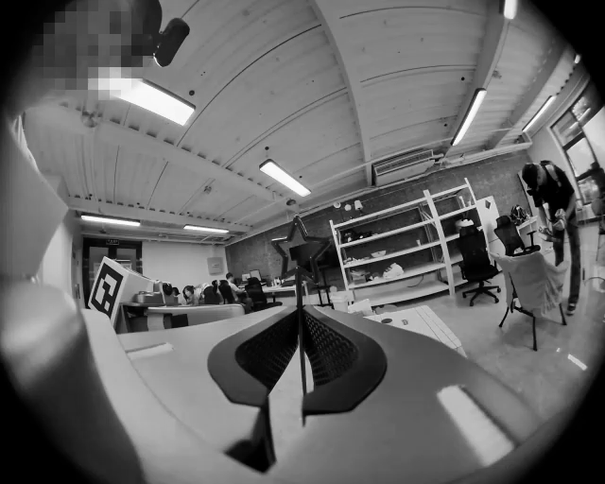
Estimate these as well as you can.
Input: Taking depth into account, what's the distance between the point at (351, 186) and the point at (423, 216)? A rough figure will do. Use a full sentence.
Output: The 3D distance between the point at (351, 186) and the point at (423, 216) comes to 1.8 m.
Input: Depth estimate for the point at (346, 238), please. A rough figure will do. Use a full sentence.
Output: In camera coordinates, the point at (346, 238) has a depth of 2.8 m.
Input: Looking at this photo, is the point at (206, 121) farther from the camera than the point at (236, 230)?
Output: no
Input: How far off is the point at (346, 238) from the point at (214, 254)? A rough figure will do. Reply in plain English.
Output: Straight-line distance, the point at (214, 254) to the point at (346, 238): 5.0 m.
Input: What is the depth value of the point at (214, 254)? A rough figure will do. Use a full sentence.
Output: The camera is separated from the point at (214, 254) by 5.1 m.
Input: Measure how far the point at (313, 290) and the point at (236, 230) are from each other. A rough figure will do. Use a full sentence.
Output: The distance separating the point at (313, 290) and the point at (236, 230) is roughly 3.0 m.
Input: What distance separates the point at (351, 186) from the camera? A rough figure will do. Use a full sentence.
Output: In this image, the depth of the point at (351, 186) is roughly 3.4 m.
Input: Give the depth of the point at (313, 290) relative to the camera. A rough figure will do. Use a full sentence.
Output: The point at (313, 290) appears at a camera distance of 3.6 m.
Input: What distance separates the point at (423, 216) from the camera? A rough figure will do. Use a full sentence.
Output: From where the picture was taken, the point at (423, 216) is about 2.5 m away.
